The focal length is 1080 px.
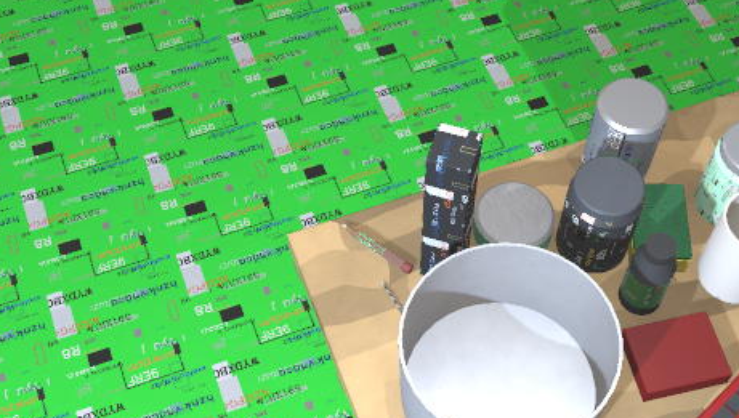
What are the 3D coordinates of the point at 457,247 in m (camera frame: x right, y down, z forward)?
(0.086, 0.037, 1.046)

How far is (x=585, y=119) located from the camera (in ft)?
7.18

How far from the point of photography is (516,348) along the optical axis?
1.06m

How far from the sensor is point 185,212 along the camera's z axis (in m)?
2.08

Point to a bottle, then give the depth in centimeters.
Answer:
(648, 274), 102.3 centimeters

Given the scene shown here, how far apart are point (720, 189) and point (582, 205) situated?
6.57 inches

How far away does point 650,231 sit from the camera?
1100 mm

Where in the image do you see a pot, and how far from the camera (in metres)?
[496,378], 1.047 metres

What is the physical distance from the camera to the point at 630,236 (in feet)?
3.50

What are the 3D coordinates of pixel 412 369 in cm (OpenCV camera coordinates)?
(4.3, 15.8, 105.4)

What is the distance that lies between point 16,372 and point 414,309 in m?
1.14

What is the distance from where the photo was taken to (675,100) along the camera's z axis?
2.21 metres

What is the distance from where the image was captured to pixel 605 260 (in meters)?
1.08

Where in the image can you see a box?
(675, 356)

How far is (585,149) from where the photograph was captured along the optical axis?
116.1cm
